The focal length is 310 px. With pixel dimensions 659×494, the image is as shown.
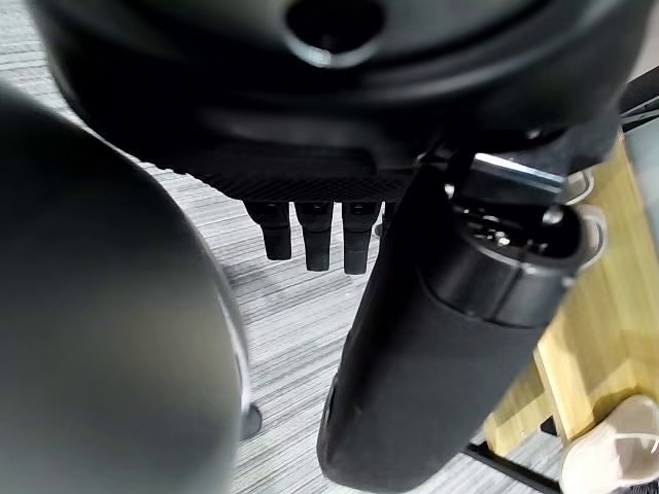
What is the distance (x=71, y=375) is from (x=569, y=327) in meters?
0.562

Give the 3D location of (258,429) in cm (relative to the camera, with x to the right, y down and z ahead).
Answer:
(-14.5, 28.7, 52.8)

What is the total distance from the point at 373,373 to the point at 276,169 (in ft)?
0.143

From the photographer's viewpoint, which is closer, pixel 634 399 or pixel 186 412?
pixel 186 412

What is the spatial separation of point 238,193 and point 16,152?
1.76 inches

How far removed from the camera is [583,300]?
481mm

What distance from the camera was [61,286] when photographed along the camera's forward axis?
0.198 ft

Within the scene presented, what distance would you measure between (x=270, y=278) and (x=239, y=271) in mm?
54

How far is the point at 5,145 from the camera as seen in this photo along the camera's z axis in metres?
0.060

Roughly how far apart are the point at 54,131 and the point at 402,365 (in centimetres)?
9.1

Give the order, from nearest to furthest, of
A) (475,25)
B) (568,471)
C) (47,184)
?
(475,25) < (47,184) < (568,471)

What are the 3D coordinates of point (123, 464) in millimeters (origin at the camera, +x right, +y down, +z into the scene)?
(-46, 43, 65)

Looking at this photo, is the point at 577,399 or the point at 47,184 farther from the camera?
the point at 577,399

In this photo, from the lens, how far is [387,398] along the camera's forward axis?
0.061 metres

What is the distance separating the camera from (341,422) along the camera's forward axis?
0.072 meters

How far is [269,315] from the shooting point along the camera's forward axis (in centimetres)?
55.1

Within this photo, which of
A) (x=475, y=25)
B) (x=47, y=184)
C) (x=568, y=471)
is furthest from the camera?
(x=568, y=471)

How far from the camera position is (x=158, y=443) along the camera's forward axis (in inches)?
2.78

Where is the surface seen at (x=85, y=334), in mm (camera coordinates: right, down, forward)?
(-51, 15, 62)

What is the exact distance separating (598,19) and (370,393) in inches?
2.59

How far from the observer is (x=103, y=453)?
0.062 m

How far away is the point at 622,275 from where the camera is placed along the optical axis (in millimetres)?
489

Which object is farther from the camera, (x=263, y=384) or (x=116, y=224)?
(x=263, y=384)
